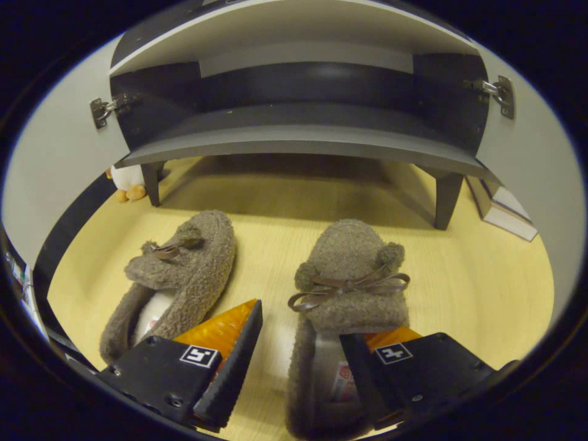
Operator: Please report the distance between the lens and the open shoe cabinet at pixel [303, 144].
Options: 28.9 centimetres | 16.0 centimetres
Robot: 16.0 centimetres
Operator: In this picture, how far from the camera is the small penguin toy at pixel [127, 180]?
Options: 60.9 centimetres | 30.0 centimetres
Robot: 30.0 centimetres
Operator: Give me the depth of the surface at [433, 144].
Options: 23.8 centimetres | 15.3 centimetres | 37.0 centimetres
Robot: 15.3 centimetres
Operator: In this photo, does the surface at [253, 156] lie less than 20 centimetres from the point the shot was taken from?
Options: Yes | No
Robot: No
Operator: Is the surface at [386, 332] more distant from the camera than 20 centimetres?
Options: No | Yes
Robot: No
